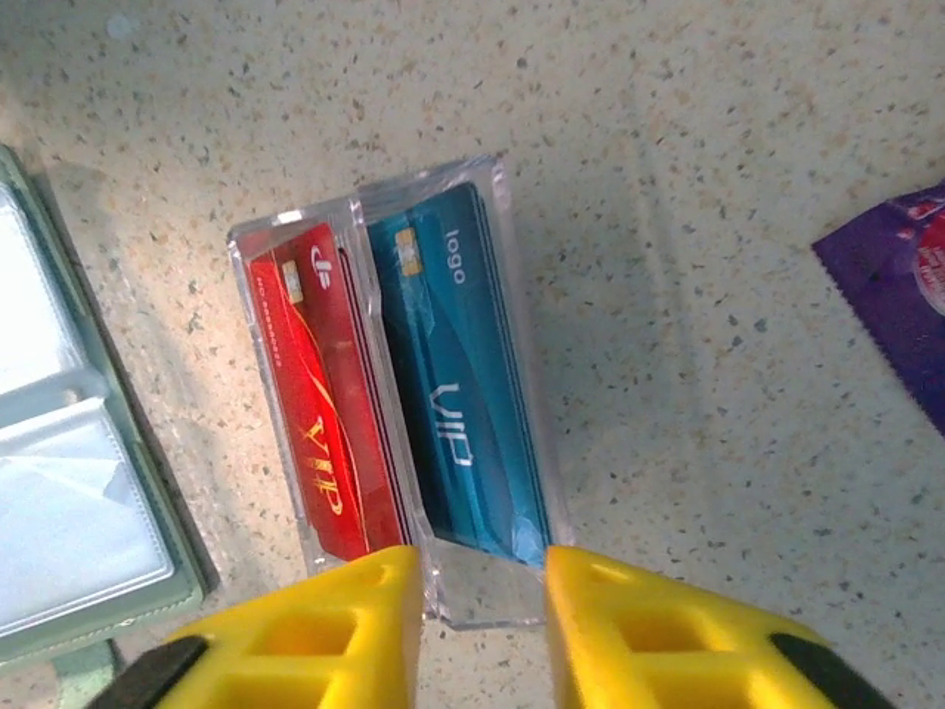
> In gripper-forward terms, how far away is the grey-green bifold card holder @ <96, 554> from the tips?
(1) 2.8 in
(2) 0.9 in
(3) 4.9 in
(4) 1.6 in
(1) 2.8 in
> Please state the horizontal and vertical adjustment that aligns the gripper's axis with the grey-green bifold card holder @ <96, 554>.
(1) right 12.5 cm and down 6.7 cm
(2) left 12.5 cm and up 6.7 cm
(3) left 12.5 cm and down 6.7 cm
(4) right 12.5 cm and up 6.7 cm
(3) left 12.5 cm and down 6.7 cm
